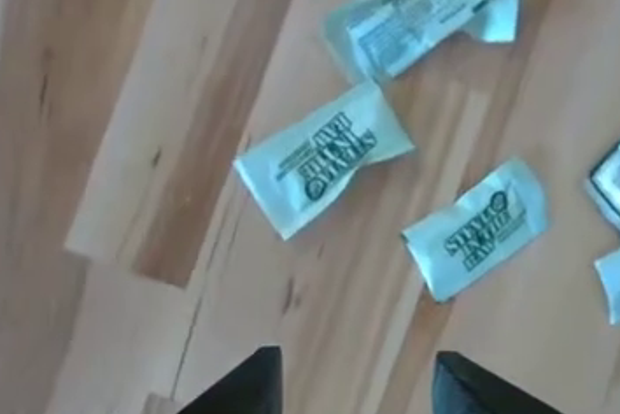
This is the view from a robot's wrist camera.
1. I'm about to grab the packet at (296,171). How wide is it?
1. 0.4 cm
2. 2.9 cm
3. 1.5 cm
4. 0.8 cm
2. 2.9 cm
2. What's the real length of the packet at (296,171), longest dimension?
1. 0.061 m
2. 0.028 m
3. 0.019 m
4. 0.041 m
1. 0.061 m
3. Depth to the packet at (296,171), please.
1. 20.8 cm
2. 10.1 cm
1. 20.8 cm
